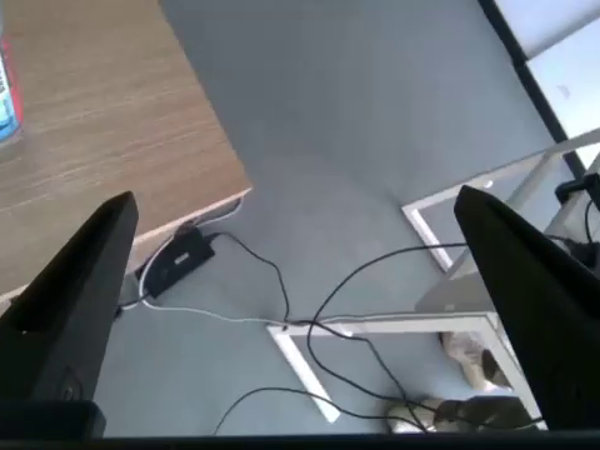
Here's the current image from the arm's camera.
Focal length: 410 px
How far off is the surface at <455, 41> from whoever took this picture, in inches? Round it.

About 83 inches from the camera.

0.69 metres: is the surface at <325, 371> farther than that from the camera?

yep

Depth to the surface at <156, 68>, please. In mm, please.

Close to 414 millimetres.

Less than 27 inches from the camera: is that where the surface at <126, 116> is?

yep

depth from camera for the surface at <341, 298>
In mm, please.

It's 1404 millimetres away.

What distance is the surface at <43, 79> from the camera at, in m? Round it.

Somewhere near 0.35 metres.

